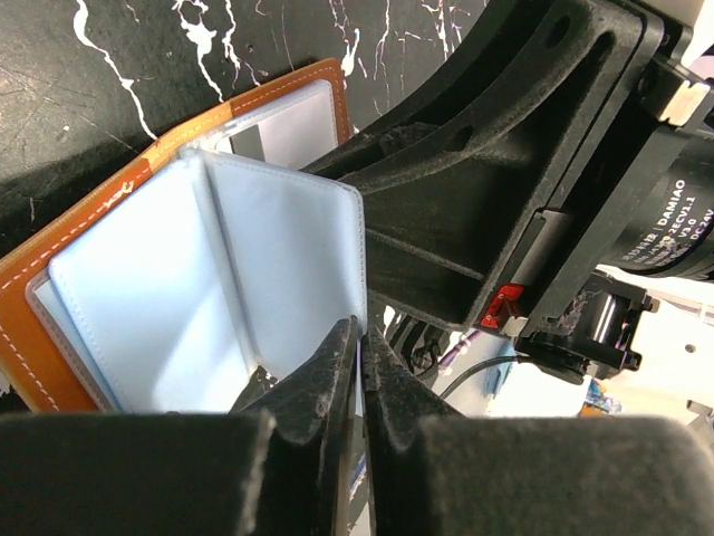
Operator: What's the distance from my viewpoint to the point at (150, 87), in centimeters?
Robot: About 13.6 centimeters from the camera.
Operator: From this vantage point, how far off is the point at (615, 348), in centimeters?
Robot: That's 35.4 centimeters.
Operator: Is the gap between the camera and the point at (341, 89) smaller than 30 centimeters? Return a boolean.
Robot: true
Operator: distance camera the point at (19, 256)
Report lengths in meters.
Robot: About 0.112 meters.
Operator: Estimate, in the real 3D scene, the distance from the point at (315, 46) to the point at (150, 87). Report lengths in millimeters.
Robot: Around 76 millimeters, point to point.
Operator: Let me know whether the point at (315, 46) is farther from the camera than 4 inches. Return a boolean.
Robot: true
